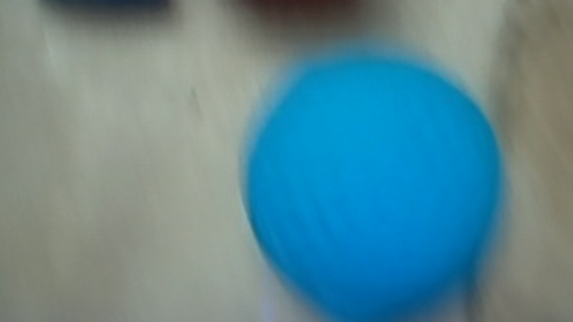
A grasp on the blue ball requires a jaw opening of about 3.7 cm.
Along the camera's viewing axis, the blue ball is 8.4 cm out.
